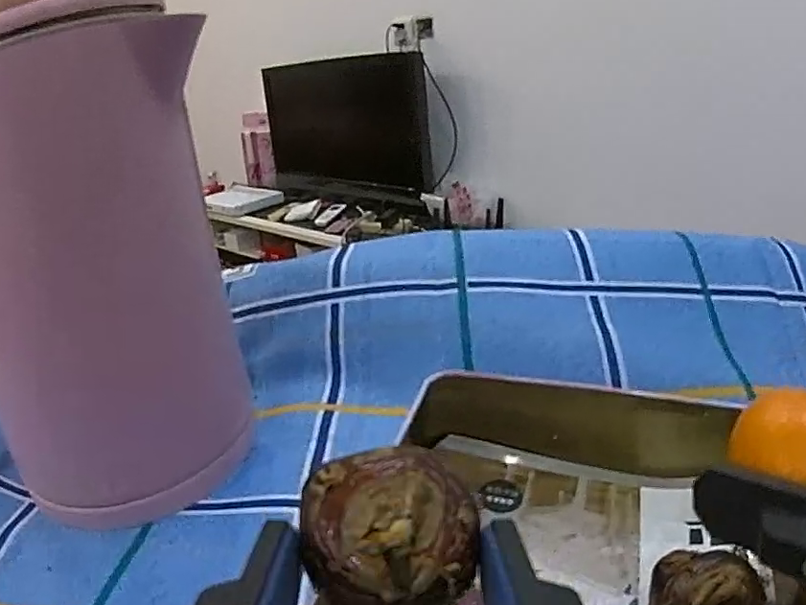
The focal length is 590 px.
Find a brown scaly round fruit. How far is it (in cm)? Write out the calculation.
Location: (386, 523)
Edges: (302, 539), (477, 533)
Size in pixels = sqrt((477 - 302)**2 + (539 - 533)**2) = 175 px
Real size ~ 3.6 cm
Depth = focal length * real size / size in pixels = 590 * 3.6 / 175 = 12.1 cm
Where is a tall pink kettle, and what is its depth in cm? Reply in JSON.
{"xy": [40, 168], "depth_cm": 17.6}
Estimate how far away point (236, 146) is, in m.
2.468
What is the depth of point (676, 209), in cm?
128.6
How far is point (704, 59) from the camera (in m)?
1.057
